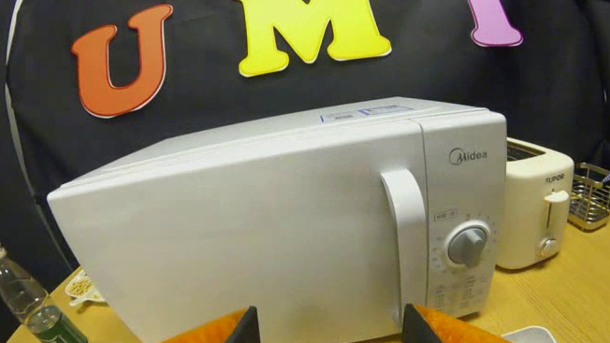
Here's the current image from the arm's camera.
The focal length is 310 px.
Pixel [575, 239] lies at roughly 30 centimetres from the camera.
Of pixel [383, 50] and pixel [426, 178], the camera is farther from pixel [383, 50].
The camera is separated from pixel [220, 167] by 19 centimetres.
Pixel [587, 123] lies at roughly 59 centimetres from the camera.
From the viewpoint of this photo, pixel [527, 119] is 62 centimetres away.
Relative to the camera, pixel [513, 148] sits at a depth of 36 centimetres.
